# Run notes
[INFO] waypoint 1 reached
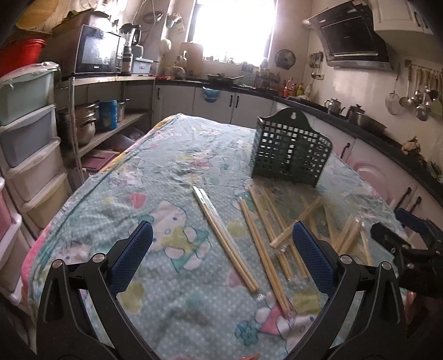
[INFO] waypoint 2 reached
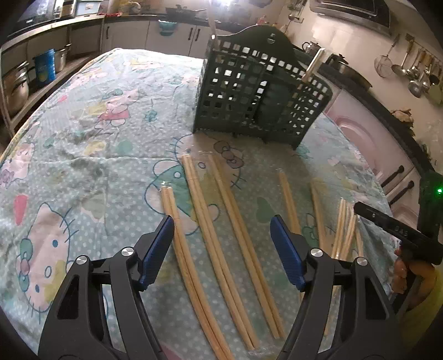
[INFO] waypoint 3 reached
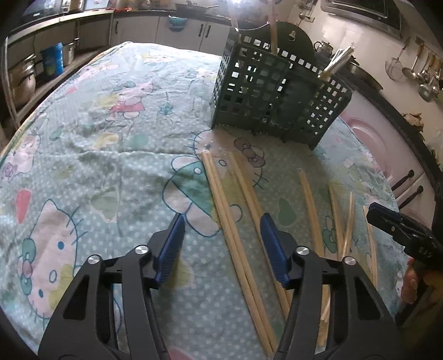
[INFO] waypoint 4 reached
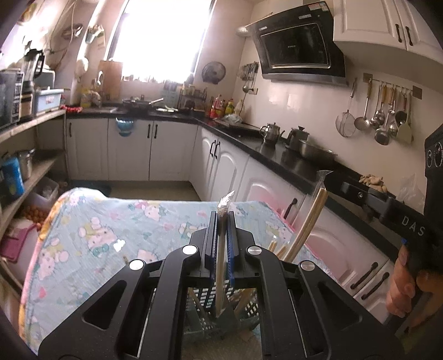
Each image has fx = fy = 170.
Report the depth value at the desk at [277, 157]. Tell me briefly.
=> 74.8cm from the camera.
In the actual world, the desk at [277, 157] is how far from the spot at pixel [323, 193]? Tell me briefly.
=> Straight line: 63.7cm.
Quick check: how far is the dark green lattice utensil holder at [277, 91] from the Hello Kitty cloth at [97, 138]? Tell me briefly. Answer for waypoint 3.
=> About 20.6cm.
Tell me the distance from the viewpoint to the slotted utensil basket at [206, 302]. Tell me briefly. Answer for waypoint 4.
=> 22.3cm, roughly.
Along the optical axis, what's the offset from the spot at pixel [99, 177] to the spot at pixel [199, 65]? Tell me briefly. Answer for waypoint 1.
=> It's 155.9cm deeper.
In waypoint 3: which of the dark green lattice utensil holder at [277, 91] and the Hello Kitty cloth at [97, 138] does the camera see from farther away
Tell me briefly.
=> The dark green lattice utensil holder, by depth.
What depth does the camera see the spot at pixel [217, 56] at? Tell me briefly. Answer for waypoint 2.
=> 14.4cm from the camera.
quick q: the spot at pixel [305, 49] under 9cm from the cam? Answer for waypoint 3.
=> nope
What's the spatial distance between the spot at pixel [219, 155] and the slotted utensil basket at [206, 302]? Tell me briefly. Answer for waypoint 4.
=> Somewhere around 101.3cm.
